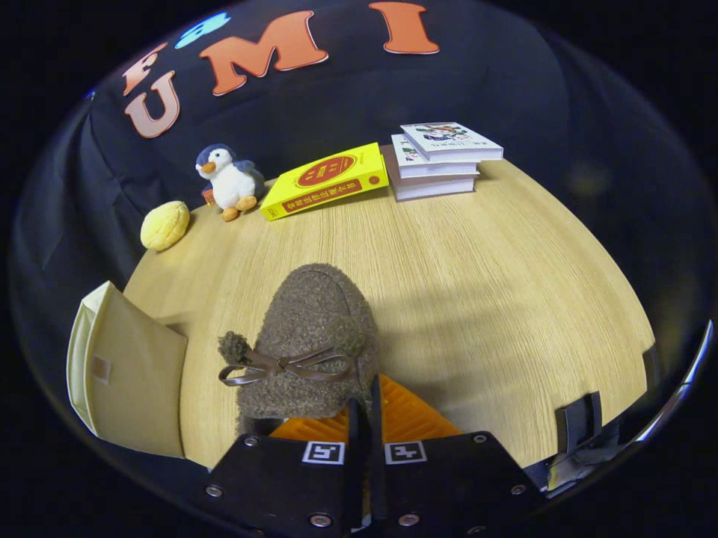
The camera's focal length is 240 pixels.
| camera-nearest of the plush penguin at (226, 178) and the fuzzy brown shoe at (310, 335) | the fuzzy brown shoe |
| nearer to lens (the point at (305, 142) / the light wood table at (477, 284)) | the light wood table at (477, 284) |
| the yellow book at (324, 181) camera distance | 0.437 m |
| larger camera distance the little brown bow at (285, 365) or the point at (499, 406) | the point at (499, 406) |
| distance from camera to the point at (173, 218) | 0.524 m |
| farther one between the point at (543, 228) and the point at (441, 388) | the point at (543, 228) |
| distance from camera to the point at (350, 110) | 0.550 m |
